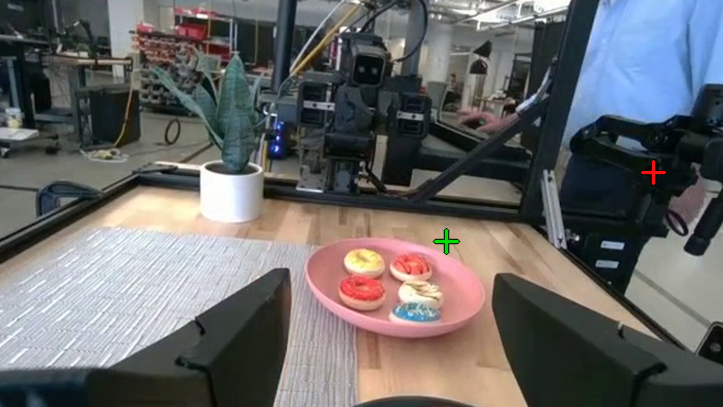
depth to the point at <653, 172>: 0.658 m
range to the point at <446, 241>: 0.579 m
